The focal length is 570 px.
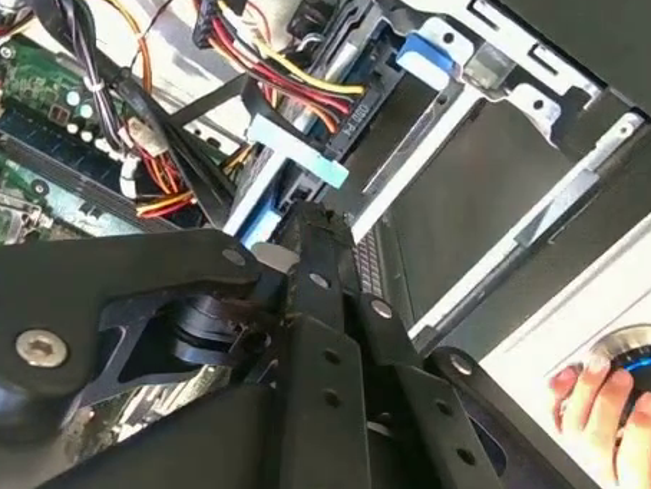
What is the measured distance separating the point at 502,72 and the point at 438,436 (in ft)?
0.446

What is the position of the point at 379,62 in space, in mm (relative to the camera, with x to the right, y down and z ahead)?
(17, -57, 183)

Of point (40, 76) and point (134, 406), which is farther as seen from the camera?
point (134, 406)

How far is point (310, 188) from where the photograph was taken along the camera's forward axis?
20.5cm

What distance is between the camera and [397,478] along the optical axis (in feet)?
0.271

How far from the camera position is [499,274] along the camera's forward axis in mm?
201

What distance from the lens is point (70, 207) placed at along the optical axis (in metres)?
0.360

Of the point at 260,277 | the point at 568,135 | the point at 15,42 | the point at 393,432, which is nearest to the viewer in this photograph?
the point at 393,432

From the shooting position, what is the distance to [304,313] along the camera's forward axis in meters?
0.107

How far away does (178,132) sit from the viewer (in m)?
0.286

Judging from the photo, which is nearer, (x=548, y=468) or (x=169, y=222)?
(x=548, y=468)

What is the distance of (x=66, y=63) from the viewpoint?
1.048 feet

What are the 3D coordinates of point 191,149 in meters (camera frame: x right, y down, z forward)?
(-0.068, -0.047, 0.284)

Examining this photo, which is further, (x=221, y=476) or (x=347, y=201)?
(x=347, y=201)

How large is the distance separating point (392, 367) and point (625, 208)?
12.1 centimetres

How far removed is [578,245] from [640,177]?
27 mm

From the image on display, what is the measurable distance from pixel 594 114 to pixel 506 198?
2.91 inches

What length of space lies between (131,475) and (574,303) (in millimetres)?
412

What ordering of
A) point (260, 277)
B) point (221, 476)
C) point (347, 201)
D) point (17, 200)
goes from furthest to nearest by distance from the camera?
point (17, 200) > point (347, 201) > point (260, 277) > point (221, 476)

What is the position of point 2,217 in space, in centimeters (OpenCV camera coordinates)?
(-21.7, -1.9, 36.4)

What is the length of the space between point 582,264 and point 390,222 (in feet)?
0.565

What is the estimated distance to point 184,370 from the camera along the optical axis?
104 millimetres

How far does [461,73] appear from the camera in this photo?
0.593 feet
